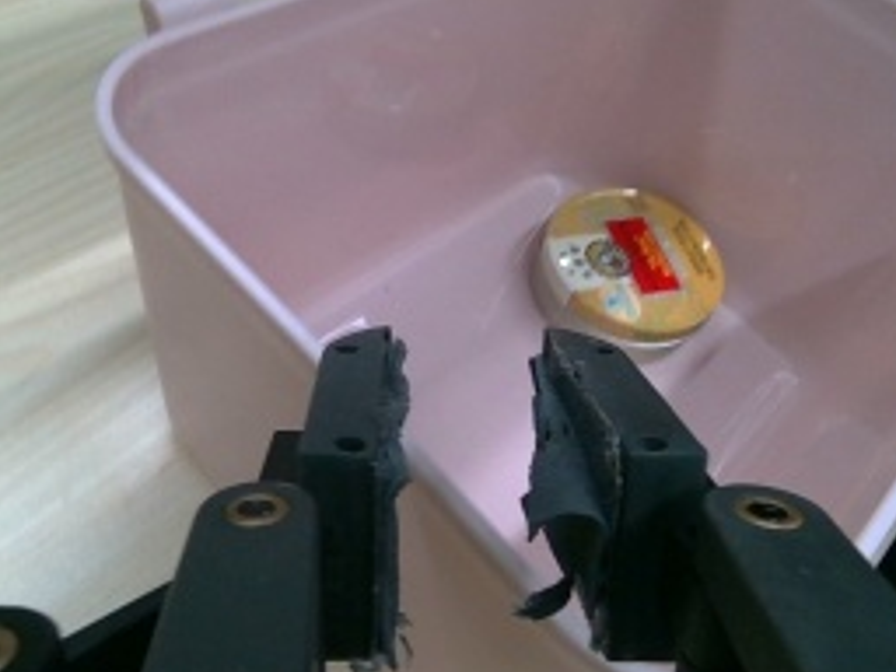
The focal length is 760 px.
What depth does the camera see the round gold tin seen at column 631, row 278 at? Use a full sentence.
The distance between the lens and the round gold tin seen at column 631, row 278 is 0.281 meters.
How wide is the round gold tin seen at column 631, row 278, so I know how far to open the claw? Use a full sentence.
The span of the round gold tin seen at column 631, row 278 from edge to edge is 0.073 meters.
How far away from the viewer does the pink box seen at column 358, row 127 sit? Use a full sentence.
The camera sees the pink box seen at column 358, row 127 at a depth of 0.225 meters.
